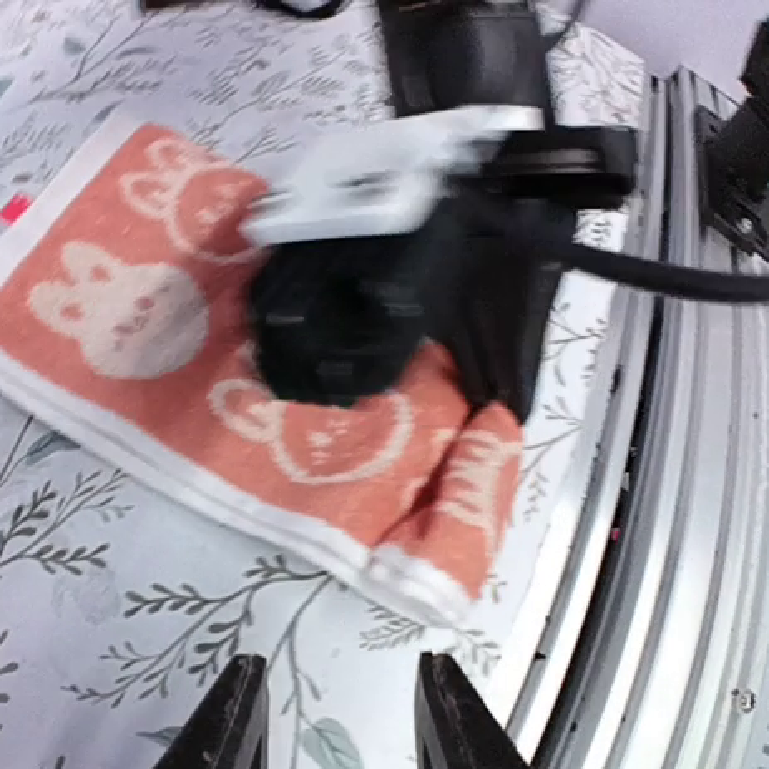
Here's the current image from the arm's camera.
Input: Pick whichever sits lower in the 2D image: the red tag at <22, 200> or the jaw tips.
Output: the jaw tips
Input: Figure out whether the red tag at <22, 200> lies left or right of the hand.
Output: left
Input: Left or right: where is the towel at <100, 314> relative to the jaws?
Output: left
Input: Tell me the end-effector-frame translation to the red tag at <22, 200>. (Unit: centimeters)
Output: 14.3 cm left; 7.1 cm up; 16.9 cm forward
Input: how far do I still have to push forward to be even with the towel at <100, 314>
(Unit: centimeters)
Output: roughly 11.8 cm
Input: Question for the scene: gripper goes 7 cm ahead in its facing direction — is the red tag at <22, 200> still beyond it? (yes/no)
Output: yes
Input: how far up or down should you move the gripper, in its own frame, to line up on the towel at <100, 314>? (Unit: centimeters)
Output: 3.1 cm up
